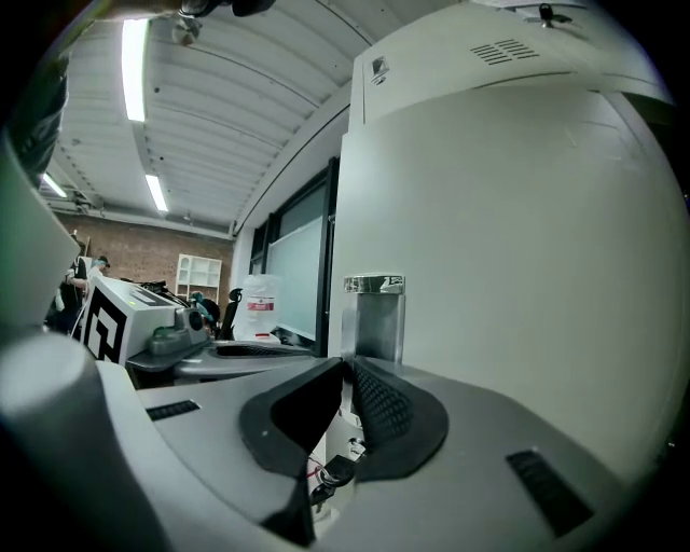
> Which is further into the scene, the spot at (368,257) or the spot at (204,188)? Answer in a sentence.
The spot at (204,188) is further away.
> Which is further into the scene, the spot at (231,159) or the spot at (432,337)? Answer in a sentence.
The spot at (231,159) is further away.
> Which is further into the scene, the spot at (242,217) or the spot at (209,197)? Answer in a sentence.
The spot at (242,217) is further away.
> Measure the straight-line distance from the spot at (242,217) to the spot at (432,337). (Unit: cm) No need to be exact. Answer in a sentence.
That's roughly 408 centimeters.
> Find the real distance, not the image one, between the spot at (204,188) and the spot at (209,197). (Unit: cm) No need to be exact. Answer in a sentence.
They're about 34 centimeters apart.
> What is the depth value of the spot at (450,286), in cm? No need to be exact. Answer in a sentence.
The depth is 10 centimeters.
